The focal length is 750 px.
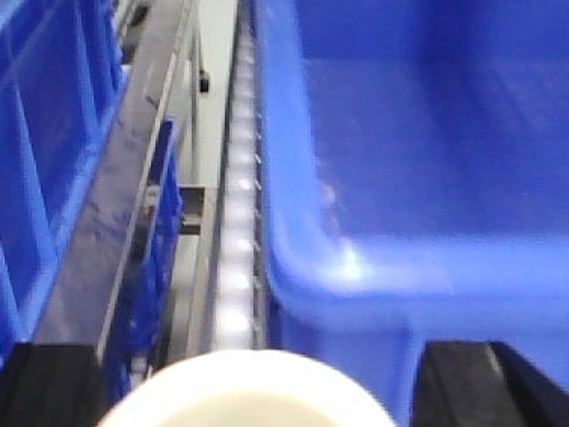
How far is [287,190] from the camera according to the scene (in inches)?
8.87

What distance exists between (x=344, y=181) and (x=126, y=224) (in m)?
0.159

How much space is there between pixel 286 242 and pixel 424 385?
0.366 ft

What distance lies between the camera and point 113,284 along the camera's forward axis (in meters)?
0.423

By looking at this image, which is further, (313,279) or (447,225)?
(447,225)

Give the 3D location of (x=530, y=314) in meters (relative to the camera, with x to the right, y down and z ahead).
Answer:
(0.069, 0.029, 0.214)

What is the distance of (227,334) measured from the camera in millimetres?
405

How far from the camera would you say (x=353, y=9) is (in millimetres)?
633

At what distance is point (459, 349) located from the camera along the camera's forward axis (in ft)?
0.350

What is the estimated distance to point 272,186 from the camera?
0.744 ft

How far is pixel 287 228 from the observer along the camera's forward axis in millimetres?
215

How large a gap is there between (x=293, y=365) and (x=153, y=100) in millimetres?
503

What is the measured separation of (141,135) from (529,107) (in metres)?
0.308

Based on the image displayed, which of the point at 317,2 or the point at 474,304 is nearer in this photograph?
the point at 474,304

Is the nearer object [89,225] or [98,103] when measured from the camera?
[89,225]

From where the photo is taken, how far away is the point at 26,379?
0.100m

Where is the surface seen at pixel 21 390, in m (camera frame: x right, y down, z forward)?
(-0.035, 0.023, 0.098)

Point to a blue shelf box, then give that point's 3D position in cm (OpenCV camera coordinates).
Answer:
(453, 263), at (4.8, 1.4, 21.3)
